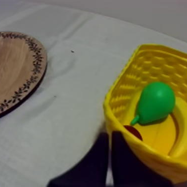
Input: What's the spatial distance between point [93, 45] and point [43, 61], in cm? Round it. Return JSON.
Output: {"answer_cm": 15}
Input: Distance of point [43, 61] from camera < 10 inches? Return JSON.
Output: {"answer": false}
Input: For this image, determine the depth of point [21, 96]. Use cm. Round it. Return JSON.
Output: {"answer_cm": 33}
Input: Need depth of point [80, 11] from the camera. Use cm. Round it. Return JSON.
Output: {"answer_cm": 62}
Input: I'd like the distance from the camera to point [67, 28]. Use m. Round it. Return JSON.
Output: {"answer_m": 0.53}
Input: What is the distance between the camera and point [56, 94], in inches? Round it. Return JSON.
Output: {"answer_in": 14}
